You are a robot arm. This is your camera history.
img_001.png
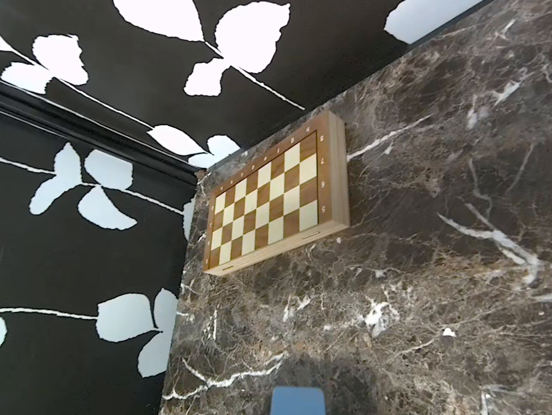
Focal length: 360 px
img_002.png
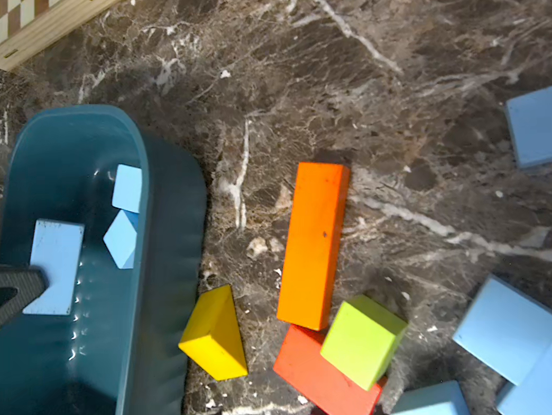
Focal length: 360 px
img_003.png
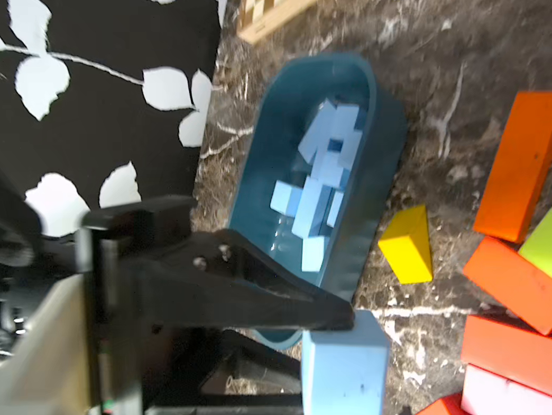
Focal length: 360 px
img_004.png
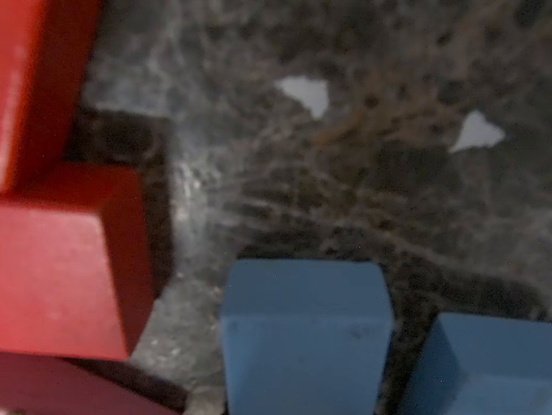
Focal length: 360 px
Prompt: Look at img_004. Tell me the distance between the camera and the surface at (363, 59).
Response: It's 0.053 m away.

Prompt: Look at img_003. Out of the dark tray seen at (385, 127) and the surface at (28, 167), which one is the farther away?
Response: The surface at (28, 167) lies farther out.

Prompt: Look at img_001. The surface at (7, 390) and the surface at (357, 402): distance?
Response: Somewhere around 0.481 m.

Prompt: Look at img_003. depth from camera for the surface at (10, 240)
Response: 0.166 m or so.

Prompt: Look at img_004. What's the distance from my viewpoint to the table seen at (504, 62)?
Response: 0.052 m from the camera.

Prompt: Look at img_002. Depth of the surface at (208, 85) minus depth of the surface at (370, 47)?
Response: by 0.064 m

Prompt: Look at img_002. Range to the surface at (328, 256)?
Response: It's 0.199 m away.

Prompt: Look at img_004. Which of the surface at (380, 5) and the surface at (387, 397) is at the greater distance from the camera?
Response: The surface at (387, 397) is the farther one.

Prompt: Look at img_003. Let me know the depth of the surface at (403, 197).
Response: Its depth is about 0.305 m.

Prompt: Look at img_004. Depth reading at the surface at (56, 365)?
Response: I'd estimate 0.082 m.

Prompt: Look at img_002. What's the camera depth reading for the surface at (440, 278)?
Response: The surface at (440, 278) sits about 0.181 m away.

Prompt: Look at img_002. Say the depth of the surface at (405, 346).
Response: Around 0.187 m.

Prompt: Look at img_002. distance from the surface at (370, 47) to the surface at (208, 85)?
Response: 0.124 m or so.

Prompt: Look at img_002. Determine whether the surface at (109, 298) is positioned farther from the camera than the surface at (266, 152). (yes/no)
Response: Yes

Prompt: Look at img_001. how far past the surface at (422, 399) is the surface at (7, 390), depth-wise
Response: It's 0.241 m farther away.

